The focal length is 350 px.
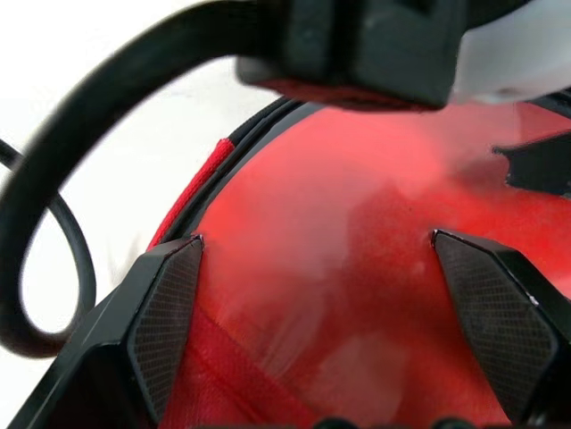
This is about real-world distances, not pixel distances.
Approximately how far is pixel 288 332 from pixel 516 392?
50mm

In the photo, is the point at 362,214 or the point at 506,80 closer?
the point at 506,80

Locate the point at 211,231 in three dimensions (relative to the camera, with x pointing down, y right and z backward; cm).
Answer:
(0.5, -2.1, -10.5)

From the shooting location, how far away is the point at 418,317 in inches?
3.72

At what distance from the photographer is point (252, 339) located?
92 mm

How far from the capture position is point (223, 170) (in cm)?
11.3

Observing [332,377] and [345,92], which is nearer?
[345,92]

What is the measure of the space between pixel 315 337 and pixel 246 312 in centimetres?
1.9

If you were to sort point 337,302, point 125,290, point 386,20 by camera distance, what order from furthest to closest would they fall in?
point 337,302
point 125,290
point 386,20

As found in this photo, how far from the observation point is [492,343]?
0.075 m

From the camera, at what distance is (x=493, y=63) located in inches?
2.54

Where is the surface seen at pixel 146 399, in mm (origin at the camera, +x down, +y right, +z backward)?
(34, -25, -64)

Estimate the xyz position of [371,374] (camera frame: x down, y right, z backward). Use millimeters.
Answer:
(40, 23, -88)

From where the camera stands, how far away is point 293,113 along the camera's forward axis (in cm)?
12.6

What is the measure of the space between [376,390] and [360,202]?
5.2 cm

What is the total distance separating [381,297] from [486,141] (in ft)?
0.226

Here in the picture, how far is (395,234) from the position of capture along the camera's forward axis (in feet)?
0.347

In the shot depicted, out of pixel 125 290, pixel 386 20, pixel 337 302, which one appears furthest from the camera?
pixel 337 302

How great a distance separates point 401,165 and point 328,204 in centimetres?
2.8

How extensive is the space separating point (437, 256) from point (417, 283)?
1.1 cm

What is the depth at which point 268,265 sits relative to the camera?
101mm

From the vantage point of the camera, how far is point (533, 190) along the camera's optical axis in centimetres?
11.5

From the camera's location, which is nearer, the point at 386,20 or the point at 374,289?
the point at 386,20
